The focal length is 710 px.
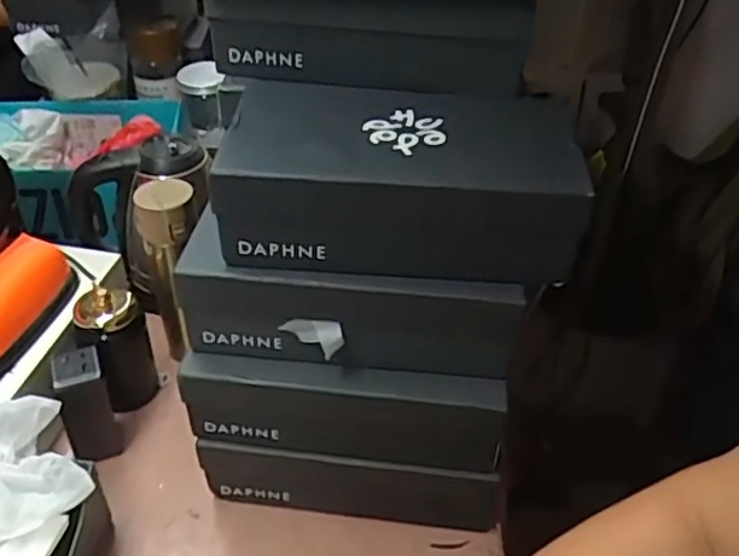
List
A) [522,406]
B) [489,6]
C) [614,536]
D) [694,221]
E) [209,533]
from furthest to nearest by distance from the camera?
1. [522,406]
2. [694,221]
3. [209,533]
4. [489,6]
5. [614,536]

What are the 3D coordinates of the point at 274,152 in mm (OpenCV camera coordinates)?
(-74, -98, 556)

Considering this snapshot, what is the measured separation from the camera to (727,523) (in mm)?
371

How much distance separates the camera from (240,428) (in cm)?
67.8

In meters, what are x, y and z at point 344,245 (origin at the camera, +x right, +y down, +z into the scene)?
(-0.020, -0.026, 0.580)

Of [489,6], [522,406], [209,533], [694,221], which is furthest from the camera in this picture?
[522,406]

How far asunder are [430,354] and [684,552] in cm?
29.0

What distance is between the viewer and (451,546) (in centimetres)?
71.4

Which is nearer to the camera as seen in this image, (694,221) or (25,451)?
(25,451)

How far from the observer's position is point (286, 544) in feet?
2.357

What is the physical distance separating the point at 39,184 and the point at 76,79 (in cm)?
25.4

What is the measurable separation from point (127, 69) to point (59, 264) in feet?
1.551

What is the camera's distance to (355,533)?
28.64 inches

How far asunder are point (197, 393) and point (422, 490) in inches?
9.32

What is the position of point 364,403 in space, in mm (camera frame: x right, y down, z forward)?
(-5, 112, 633)

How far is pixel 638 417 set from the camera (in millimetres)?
1087

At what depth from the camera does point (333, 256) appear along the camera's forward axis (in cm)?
58.6

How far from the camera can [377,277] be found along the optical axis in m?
0.595

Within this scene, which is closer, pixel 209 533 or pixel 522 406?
pixel 209 533

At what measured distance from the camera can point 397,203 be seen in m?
0.554

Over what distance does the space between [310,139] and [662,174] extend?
1.794ft

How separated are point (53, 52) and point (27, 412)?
709 mm

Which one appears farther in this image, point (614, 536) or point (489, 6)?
point (489, 6)
